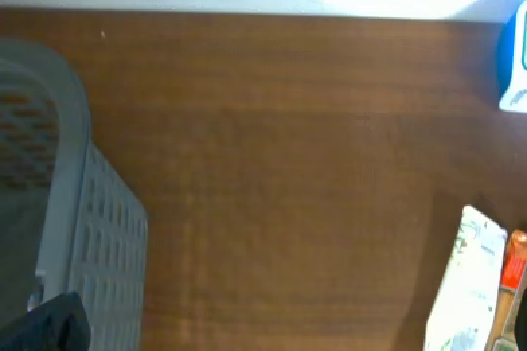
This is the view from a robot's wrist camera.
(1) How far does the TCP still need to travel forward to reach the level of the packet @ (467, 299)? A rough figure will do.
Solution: 0.29 meters
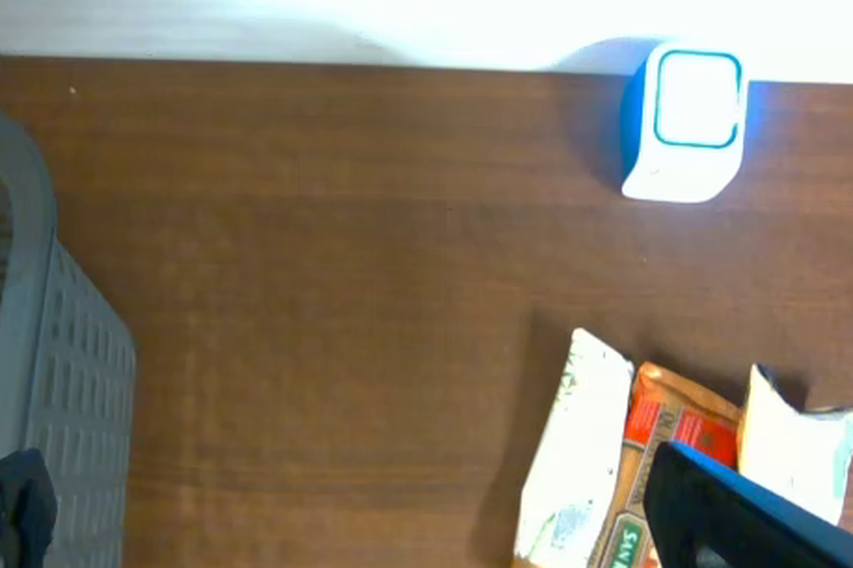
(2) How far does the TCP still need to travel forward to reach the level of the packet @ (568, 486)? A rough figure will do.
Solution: 0.28 meters
